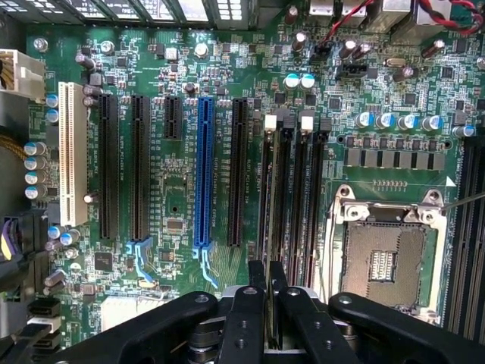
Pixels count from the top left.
Which is the more distant of the spot at pixel 299,331 and the spot at pixel 35,104?
Answer:
spot at pixel 35,104
distance camera the spot at pixel 314,87
I need it in inches. Number only.
Answer:
7.2
The square silver chip socket at 387,258: more than 3 inches from the lens or not? (yes/no)
Answer:
yes
Camera distance of the spot at pixel 417,108, in inches? Number only.
Answer:
7.2
So how far away from us is the spot at pixel 199,78 in this picture, in inches? Number only.
Answer:
7.3
What's the distance to the spot at pixel 31,114 from the camera position, in inches? Number only.
Answer:
7.4
From where this photo was taken, how far away is the spot at pixel 340,220, in inches? Number only.
Answer:
7.4
